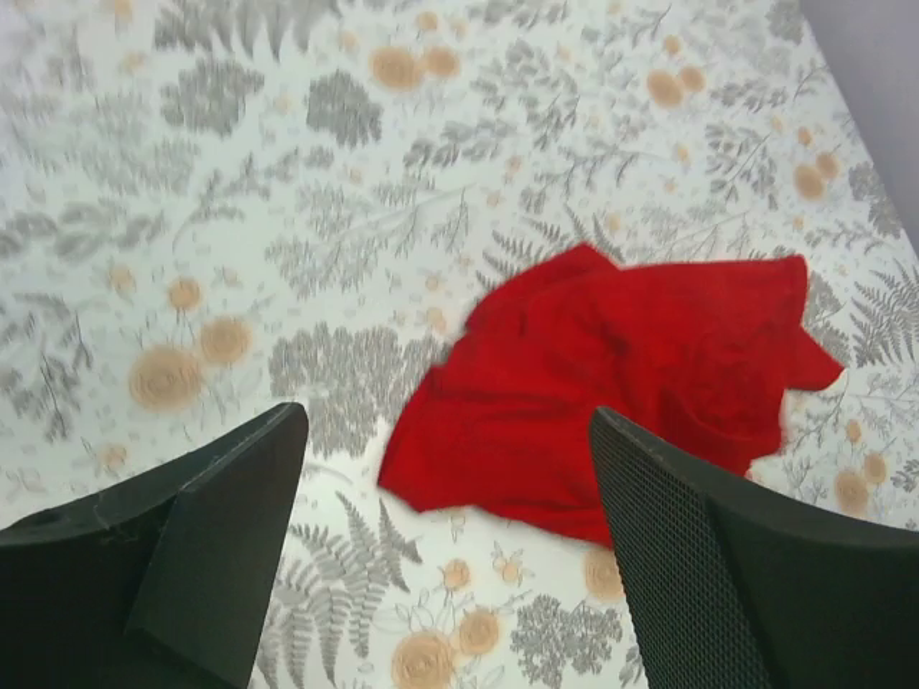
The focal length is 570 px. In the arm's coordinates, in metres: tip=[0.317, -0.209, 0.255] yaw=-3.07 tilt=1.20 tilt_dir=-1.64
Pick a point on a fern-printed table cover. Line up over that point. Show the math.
Fern-printed table cover: pixel (266, 197)
Going straight down, the gripper lands at: (327, 477)
Gap right in the image: about -0.055 m
Gap up in the image: about 0.183 m
Image right, in the arm's axes = (cos(yaw), sin(yaw)) = (cos(-3.07), sin(-3.07)) = (-0.997, -0.072)
Image up, in the arm's axes = (-sin(yaw), cos(yaw)) = (0.072, -0.997)
Move = gap right * image right + gap up * image up = -0.055 * (-0.997, -0.072) + 0.183 * (0.072, -0.997) = (0.068, -0.178) m
Target = tip + move = (0.317, -0.209) + (0.068, -0.178) = (0.385, -0.387) m
Length of the move = sqrt(0.068^2 + (-0.178)^2) = 0.191 m
Lined up to begin with (within 0.02 m)? 0.191 >= 0.02, so no
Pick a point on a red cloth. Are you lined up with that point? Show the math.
Red cloth: pixel (694, 348)
Going straight down, the gripper lands at: (327, 477)
Gap right in the image: about 0.272 m
Gap up in the image: about 0.105 m
Image right, in the arm's axes = (cos(yaw), sin(yaw)) = (cos(-3.07), sin(-3.07)) = (-0.997, -0.072)
Image up, in the arm's axes = (-sin(yaw), cos(yaw)) = (0.072, -0.997)
Move = gap right * image right + gap up * image up = 0.272 * (-0.997, -0.072) + 0.105 * (0.072, -0.997) = (-0.264, -0.124) m
Target = tip + move = (0.317, -0.209) + (-0.264, -0.124) = (0.053, -0.333) m
Length of the move = sqrt((-0.264)^2 + (-0.124)^2) = 0.292 m
Lined up (within 0.02 m)? 0.292 >= 0.02, so no
